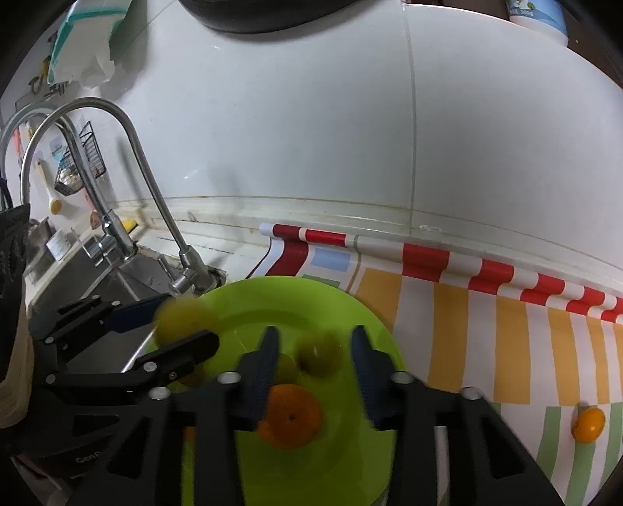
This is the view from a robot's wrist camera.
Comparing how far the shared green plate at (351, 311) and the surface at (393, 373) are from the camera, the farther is the shared green plate at (351, 311).
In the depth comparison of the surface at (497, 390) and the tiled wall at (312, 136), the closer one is the surface at (497, 390).
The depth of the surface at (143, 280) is 316 mm.
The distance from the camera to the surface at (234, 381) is 74 mm.
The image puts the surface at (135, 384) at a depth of 73 mm.
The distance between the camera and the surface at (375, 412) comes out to 65 mm.
